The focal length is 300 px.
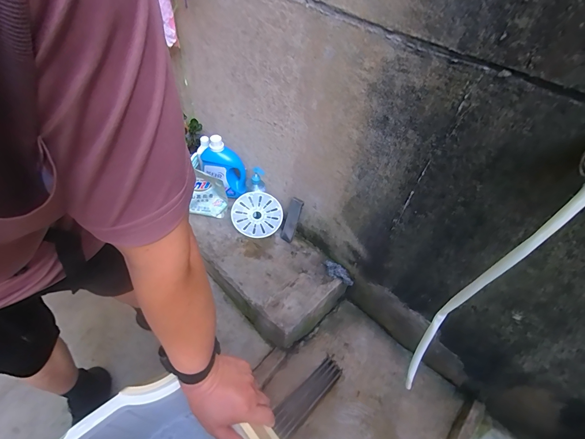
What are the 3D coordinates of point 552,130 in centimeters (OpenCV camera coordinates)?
(47.9, -16.4, 54.5)

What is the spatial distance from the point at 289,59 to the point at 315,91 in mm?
119

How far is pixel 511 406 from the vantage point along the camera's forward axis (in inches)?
36.57

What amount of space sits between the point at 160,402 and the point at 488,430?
1.05 m

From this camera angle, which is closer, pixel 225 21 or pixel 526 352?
pixel 526 352

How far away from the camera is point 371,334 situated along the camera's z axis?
1.19 metres

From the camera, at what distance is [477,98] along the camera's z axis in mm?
600

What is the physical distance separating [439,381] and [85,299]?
137.2 centimetres

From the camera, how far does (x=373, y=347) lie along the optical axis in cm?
116.5

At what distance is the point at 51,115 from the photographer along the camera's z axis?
0.562 ft

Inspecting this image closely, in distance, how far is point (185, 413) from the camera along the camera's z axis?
655mm

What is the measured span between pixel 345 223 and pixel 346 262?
0.18 meters

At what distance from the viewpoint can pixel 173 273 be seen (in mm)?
274

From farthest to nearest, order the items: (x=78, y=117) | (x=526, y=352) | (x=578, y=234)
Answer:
1. (x=526, y=352)
2. (x=578, y=234)
3. (x=78, y=117)

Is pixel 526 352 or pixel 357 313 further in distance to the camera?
pixel 357 313

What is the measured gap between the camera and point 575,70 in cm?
49.9

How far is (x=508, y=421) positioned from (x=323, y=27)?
131.6 centimetres

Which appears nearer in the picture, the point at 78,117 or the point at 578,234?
the point at 78,117

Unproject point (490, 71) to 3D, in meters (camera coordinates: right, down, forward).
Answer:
(0.381, -0.284, 0.569)

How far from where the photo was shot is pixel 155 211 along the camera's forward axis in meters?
0.24

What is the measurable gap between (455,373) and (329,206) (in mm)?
726

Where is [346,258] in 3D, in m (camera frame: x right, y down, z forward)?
(0.208, 0.152, 1.148)

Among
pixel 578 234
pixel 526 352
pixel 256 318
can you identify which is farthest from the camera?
pixel 256 318
